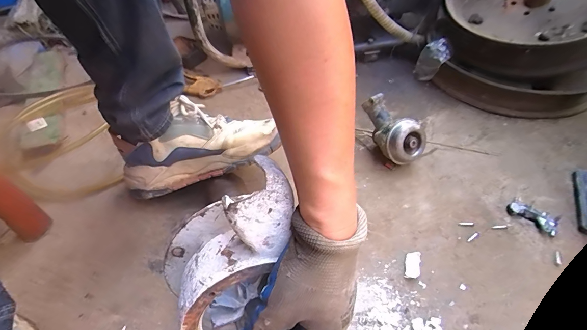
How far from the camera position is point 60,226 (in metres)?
0.493

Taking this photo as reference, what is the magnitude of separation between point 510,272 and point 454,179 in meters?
0.163

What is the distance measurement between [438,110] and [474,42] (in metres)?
0.138

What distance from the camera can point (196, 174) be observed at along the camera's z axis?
47.0 cm

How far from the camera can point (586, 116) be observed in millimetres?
592

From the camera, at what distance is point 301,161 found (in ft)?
0.747

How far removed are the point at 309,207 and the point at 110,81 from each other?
0.306 meters

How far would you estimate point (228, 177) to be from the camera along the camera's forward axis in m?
0.461

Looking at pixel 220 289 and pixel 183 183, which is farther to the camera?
pixel 183 183

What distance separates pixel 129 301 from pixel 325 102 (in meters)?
0.384

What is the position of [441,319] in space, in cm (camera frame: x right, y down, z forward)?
(18.0, 18.9, 37.6)

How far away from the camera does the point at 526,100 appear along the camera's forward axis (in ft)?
1.891

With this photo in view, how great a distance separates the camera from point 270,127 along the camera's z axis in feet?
1.474

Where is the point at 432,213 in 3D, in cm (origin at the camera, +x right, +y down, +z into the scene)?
(21.6, 7.5, 47.8)

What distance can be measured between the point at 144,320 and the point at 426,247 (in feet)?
1.282

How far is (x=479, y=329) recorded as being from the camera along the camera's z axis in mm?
369

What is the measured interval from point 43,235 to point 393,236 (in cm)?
54.0

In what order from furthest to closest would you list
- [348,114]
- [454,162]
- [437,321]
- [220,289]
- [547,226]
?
1. [454,162]
2. [547,226]
3. [437,321]
4. [220,289]
5. [348,114]

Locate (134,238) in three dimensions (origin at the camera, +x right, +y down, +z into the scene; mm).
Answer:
(-246, 114, 479)

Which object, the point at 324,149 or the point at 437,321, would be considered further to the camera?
the point at 437,321

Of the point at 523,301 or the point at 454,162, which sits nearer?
the point at 523,301

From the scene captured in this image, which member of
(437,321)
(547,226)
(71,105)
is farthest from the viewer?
(71,105)

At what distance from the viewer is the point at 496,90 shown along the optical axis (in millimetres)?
585
